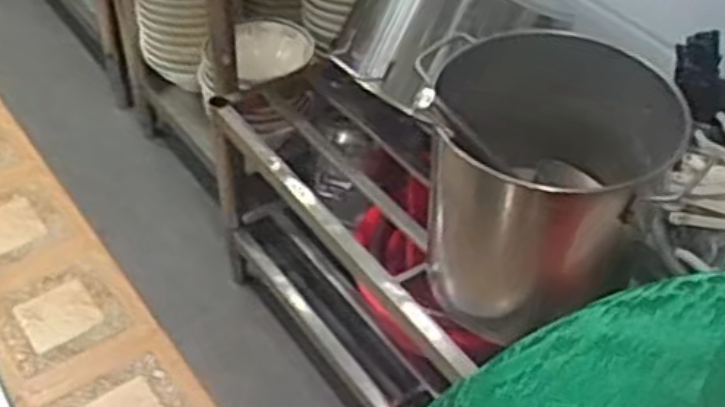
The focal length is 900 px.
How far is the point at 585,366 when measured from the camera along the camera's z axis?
0.734 feet

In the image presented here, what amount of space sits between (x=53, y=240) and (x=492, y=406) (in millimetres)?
1783

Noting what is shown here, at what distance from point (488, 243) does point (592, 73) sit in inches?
10.43

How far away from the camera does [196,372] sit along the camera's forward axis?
1625mm

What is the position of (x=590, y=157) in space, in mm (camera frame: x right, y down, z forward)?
(310, -63, 1215)

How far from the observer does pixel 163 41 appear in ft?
5.86

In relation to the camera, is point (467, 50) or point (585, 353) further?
point (467, 50)

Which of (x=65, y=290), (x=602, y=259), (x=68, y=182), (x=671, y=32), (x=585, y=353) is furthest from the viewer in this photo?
(x=68, y=182)

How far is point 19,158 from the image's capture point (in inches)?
80.01

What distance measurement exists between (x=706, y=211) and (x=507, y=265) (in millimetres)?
269

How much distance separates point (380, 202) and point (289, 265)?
1.320ft

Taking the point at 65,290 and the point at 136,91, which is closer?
the point at 65,290

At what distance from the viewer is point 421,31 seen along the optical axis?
126.1cm

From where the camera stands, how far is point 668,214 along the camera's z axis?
113.5 centimetres

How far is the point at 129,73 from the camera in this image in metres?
2.00

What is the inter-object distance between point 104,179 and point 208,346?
52.1 centimetres

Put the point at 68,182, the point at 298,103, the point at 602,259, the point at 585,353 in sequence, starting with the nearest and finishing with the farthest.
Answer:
the point at 585,353, the point at 602,259, the point at 298,103, the point at 68,182

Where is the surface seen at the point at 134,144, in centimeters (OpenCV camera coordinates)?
(-51.3, -13.3, 203.5)

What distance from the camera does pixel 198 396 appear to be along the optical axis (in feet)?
5.25

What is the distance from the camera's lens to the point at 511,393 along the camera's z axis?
0.22 metres

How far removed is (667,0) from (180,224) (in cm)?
109.1

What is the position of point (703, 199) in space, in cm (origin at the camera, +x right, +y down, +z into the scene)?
(42.5, -0.5, 111.1)
